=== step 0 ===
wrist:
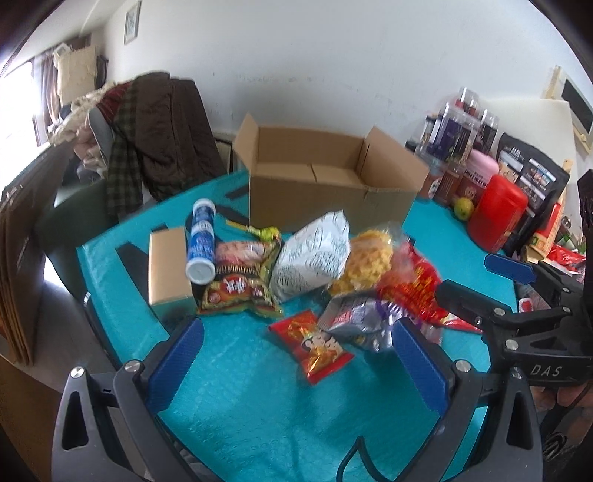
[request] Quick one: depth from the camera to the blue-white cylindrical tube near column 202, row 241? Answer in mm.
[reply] 215 mm
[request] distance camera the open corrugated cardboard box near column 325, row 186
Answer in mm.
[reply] 256 mm
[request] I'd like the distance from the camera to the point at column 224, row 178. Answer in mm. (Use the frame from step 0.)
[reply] 400 mm
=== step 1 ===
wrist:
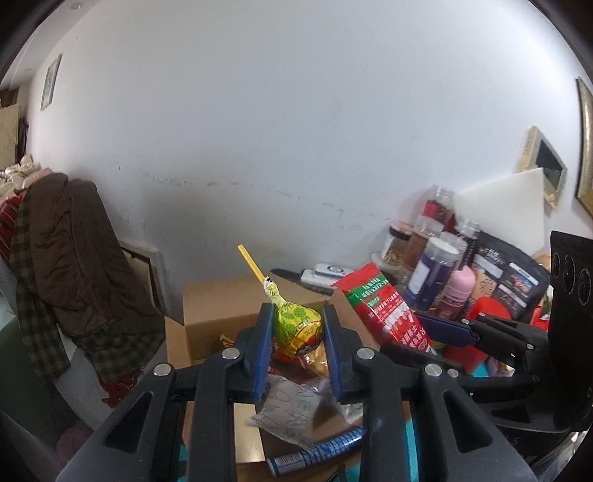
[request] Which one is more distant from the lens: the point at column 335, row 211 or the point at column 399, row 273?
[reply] The point at column 335, row 211
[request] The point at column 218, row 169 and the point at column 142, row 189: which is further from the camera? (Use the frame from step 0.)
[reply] The point at column 218, row 169
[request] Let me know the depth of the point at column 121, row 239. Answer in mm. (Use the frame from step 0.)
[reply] 246 mm
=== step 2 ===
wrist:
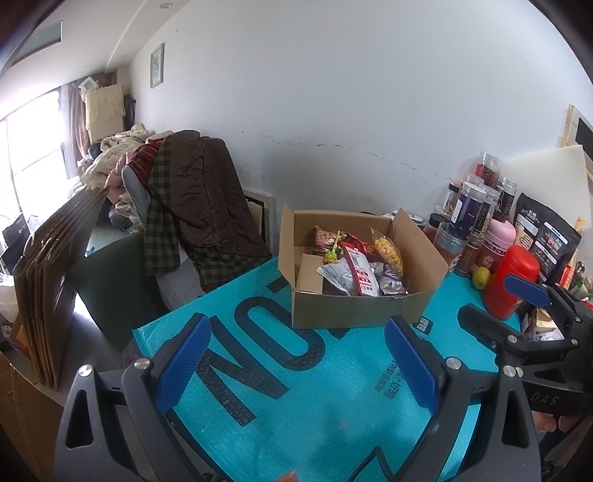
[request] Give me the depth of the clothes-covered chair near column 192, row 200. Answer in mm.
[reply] 743 mm
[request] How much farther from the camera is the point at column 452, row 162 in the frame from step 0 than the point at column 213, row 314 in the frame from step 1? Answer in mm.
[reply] 82 mm
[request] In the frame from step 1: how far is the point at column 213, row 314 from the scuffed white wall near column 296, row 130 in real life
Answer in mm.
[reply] 411 mm
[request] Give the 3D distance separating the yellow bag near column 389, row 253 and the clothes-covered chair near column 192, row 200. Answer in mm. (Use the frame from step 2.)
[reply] 668 mm
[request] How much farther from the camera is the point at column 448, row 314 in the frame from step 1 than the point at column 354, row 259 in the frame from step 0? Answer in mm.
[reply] 188 mm
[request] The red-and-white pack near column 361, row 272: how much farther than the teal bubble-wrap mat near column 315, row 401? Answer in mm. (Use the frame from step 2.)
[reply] 129 mm
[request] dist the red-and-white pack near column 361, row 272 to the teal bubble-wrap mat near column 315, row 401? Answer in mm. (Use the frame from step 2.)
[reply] 224 mm
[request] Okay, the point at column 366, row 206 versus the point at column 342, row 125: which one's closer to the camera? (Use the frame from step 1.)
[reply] The point at column 342, row 125
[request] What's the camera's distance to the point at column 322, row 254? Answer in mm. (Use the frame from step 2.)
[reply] 448 mm
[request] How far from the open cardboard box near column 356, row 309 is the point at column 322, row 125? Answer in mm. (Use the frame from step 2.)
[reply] 654 mm
